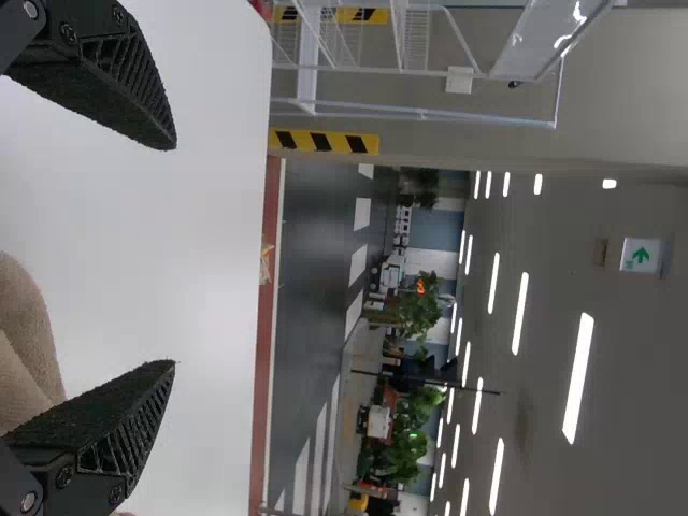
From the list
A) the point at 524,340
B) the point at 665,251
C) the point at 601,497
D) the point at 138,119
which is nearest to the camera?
the point at 138,119

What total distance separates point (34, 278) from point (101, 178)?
9.1 cm

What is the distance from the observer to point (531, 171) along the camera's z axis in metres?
2.543

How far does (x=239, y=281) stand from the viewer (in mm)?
596

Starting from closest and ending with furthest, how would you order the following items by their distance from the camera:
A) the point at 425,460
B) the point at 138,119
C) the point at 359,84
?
1. the point at 138,119
2. the point at 359,84
3. the point at 425,460

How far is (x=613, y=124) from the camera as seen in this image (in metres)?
1.919

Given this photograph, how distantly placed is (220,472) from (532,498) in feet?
17.924

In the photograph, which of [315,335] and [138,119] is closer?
[138,119]

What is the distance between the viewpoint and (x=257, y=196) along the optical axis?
0.631m

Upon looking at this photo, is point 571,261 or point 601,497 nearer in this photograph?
point 601,497

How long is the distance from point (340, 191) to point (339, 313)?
5.948 ft

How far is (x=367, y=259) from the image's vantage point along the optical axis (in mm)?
8815

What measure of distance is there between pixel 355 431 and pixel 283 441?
517.5 cm

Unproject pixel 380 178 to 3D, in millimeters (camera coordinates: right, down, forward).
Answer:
(827, -1686, 9522)

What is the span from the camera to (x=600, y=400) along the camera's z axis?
11.623 ft

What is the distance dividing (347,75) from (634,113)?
1.348m

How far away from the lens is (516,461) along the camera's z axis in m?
5.616

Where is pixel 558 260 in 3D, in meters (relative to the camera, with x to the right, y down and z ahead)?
(2.529, 0.080, 4.939)

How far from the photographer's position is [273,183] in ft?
9.900

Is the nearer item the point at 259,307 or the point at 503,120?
the point at 503,120

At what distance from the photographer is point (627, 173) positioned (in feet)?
7.288

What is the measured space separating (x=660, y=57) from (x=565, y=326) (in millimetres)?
3259

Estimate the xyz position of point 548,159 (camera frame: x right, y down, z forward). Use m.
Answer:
(0.986, -0.453, 2.015)
